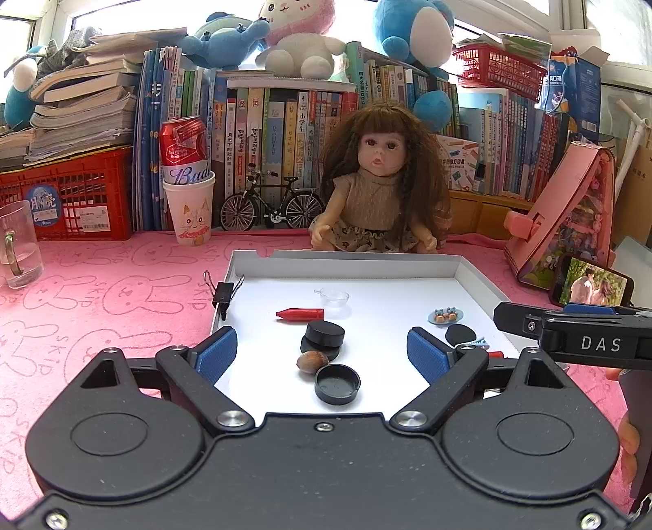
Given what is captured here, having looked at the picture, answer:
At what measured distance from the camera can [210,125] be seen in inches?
16.78

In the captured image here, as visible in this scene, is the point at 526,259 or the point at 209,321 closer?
the point at 209,321

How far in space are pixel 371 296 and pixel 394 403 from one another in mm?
150

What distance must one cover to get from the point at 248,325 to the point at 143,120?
35.6cm

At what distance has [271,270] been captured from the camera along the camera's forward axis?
14.06 inches

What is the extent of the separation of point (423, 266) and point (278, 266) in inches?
7.39

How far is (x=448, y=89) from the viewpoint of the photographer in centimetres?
50.0

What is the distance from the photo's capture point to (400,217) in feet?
1.40

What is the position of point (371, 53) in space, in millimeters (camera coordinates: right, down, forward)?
(84, -368, 456)

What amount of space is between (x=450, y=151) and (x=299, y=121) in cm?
27.2

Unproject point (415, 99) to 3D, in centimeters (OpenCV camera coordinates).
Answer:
(17.2, -29.6, 50.1)

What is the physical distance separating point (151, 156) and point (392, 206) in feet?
1.24

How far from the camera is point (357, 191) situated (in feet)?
1.40

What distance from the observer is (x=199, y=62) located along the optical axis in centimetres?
41.2

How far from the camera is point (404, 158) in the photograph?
0.39 m

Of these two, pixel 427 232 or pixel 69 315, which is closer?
pixel 69 315

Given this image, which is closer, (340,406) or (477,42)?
(340,406)

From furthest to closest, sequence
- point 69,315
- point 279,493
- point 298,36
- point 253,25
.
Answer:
point 298,36, point 253,25, point 69,315, point 279,493

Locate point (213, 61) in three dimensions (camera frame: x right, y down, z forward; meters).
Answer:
(-0.187, -0.329, 0.411)

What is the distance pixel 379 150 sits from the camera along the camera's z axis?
1.249 ft

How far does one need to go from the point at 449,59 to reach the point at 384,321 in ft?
1.88

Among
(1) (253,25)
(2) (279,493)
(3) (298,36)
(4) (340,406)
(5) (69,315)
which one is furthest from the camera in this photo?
(3) (298,36)

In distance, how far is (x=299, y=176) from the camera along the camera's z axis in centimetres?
50.2
